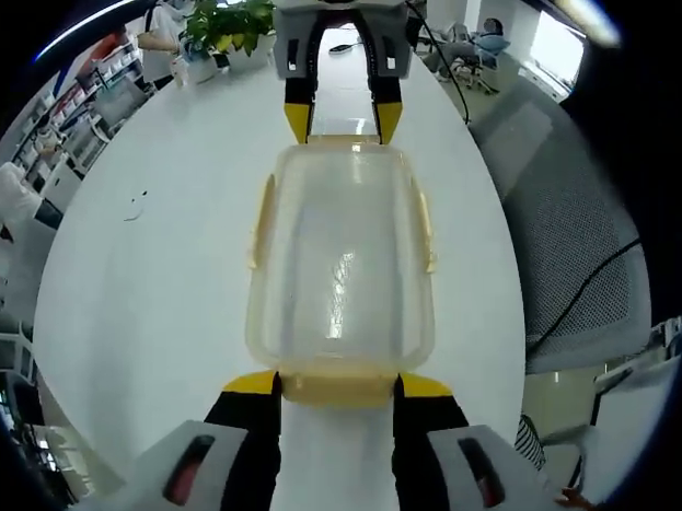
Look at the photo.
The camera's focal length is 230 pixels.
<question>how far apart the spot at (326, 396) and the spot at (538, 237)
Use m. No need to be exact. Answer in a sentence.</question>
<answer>They're about 0.32 m apart.</answer>
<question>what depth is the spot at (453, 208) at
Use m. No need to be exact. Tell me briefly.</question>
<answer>0.27 m from the camera.</answer>
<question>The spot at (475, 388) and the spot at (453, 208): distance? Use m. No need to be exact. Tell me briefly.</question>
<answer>0.21 m or so.</answer>
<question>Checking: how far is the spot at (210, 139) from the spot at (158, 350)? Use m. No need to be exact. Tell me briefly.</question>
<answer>Estimated: 0.37 m.</answer>
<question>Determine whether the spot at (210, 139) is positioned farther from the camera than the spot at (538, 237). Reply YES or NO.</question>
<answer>YES.</answer>
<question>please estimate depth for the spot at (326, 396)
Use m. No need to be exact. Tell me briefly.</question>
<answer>Maybe 0.10 m.</answer>
